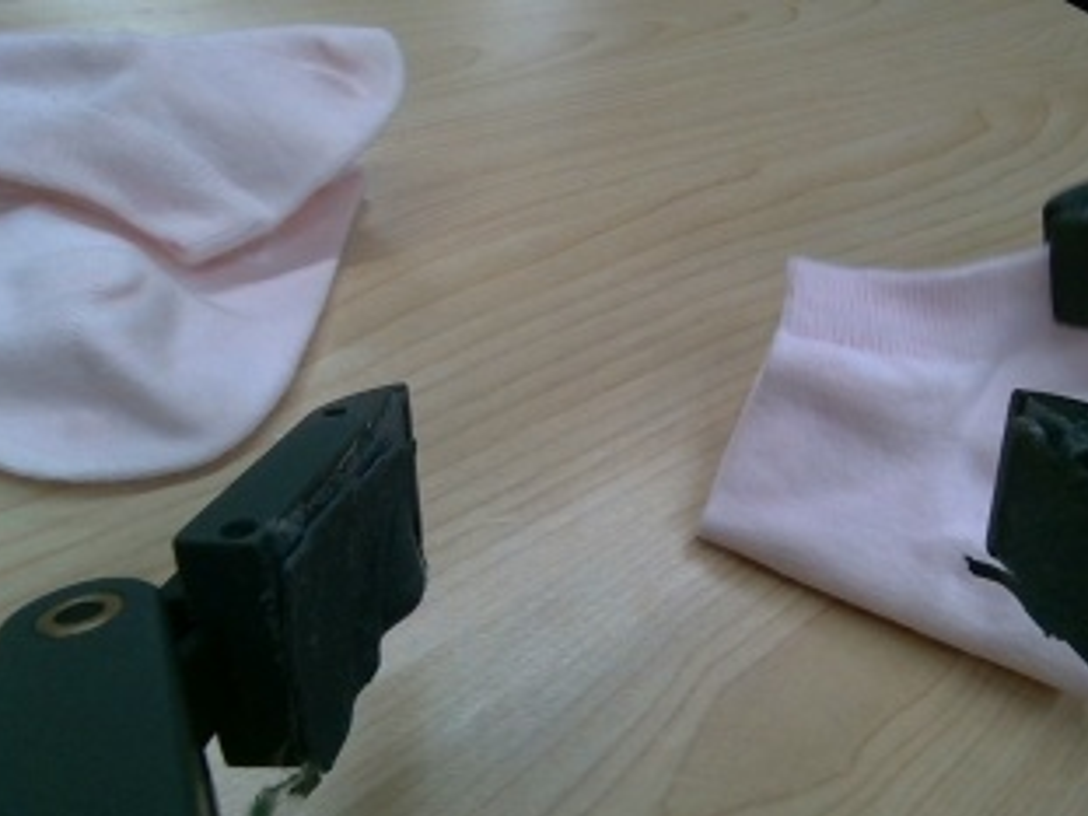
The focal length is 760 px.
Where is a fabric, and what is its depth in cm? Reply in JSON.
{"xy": [120, 288], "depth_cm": 13.7}
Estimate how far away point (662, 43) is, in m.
0.29
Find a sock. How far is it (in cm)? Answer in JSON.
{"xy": [855, 485], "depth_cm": 14.3}
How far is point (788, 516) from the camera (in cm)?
14.3
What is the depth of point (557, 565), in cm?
13.9
